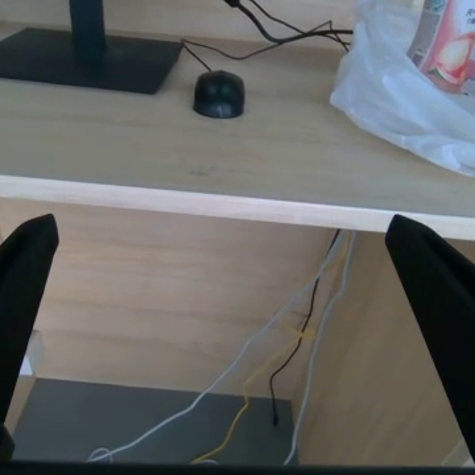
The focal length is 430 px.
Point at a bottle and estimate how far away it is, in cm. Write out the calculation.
Location: (436, 57)
Opposite edges: (417, 31), (472, 46)
Size in the image = sqrt((472 - 417)**2 + (46 - 31)**2) = 57 px
Actual size ~ 5.4 cm
Distance = focal length * actual size / size in the image = 430 * 5.4 / 57 = 40.7 cm
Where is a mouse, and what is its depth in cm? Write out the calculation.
Location: (218, 91)
Opposite edges: (196, 92), (244, 97)
Size in the image = sqrt((244 - 196)**2 + (97 - 92)**2) = 48 px
Actual size ~ 4.7 cm
Distance = focal length * actual size / size in the image = 430 * 4.7 / 48 = 42.1 cm
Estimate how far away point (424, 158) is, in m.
0.366
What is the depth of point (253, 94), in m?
0.472
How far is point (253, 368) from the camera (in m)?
1.103
